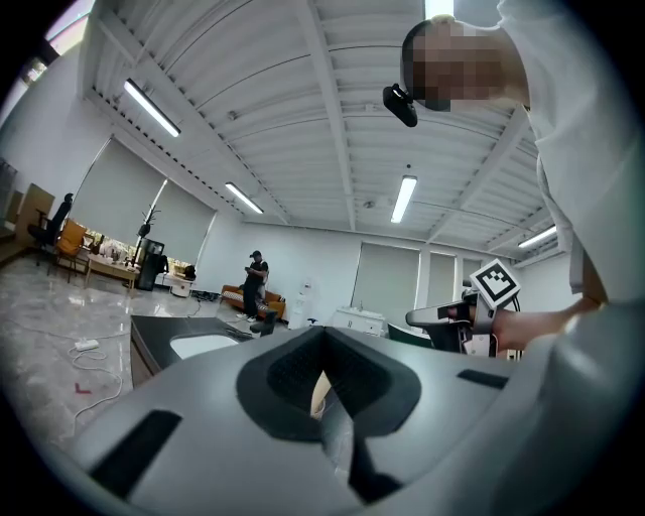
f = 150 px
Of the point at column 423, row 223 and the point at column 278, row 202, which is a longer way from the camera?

The point at column 278, row 202

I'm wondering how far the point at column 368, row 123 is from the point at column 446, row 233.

223 centimeters

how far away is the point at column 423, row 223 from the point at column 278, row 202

240 centimeters

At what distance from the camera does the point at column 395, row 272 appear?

248 centimeters

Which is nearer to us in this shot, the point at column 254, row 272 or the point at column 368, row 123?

The point at column 368, row 123

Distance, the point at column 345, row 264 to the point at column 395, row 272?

89 centimeters

